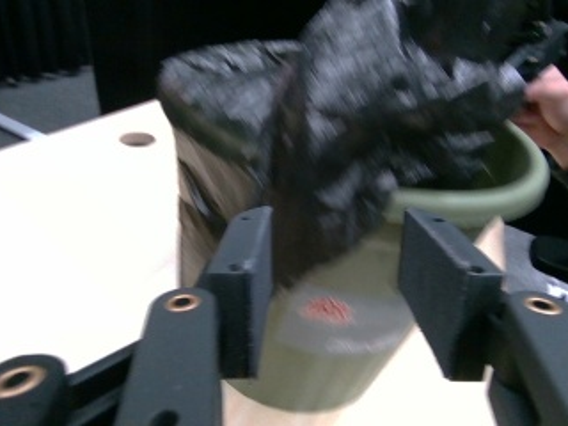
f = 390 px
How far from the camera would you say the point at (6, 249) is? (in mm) 355
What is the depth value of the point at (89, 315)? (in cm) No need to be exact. 31
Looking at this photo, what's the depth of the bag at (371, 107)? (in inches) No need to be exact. 6
